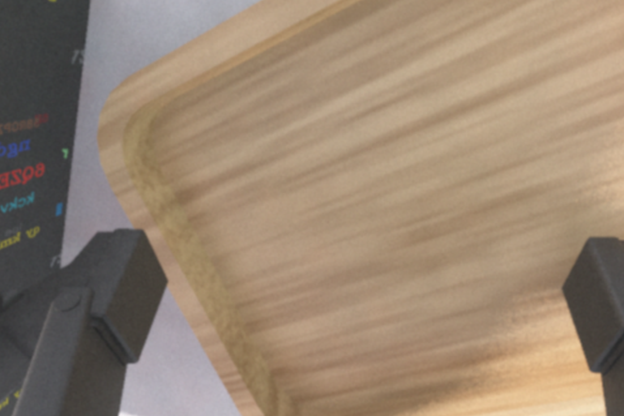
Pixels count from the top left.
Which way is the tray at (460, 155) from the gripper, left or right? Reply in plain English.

The lateral correction needed for the tray at (460, 155) is to the right.

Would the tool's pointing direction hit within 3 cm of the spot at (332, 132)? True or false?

True

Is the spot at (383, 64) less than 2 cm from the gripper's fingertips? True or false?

False

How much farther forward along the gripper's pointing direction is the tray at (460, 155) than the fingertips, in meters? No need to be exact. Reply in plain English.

The approach-axis offset between the TCP and the tray at (460, 155) is 0.02 m.

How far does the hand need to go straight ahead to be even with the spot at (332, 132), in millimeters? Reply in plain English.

For the fingertips to be even with the spot at (332, 132), the arm must advance 31 mm.

